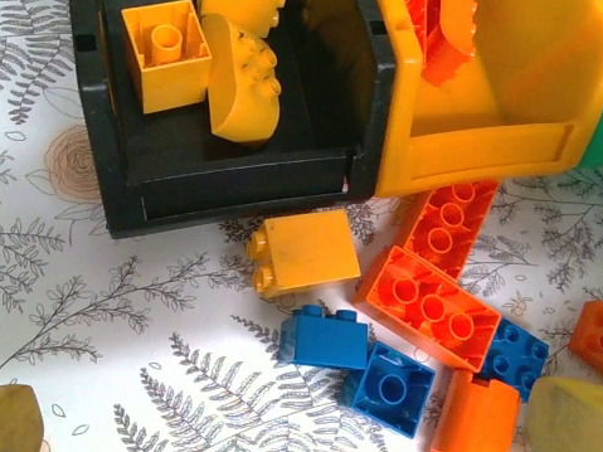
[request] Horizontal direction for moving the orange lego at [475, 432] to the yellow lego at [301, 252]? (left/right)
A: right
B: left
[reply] B
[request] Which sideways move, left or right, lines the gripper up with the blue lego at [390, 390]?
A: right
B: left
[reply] A
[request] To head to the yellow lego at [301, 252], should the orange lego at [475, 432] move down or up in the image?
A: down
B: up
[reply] B
